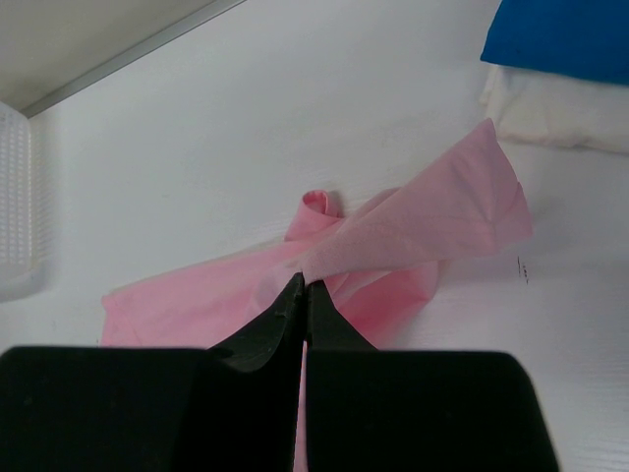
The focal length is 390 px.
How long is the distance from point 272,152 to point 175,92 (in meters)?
0.189

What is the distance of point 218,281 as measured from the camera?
0.447m

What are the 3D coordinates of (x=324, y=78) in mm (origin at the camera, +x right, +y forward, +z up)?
(2, 406, 164)

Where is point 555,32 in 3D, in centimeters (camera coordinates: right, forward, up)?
(13.5, 22.2, 11.7)

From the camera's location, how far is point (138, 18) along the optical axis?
0.526 m

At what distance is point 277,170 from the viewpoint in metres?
0.422

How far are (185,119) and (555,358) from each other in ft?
1.562

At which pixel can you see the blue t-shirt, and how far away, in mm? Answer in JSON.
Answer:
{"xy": [560, 34], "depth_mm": 220}

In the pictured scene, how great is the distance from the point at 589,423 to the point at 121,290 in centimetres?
53.3

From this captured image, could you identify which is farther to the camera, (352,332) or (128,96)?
(128,96)

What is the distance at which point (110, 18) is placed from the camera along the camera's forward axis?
0.520 meters

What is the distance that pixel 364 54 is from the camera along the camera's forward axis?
38.8cm

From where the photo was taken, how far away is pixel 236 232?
17.37 inches

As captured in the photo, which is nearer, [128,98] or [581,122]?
[581,122]

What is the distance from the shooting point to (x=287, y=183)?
0.415m

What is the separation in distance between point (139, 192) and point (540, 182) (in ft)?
1.566

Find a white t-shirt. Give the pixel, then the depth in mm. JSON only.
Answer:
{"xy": [550, 108], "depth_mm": 269}

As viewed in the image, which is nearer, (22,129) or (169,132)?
(169,132)

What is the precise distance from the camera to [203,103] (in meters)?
0.483
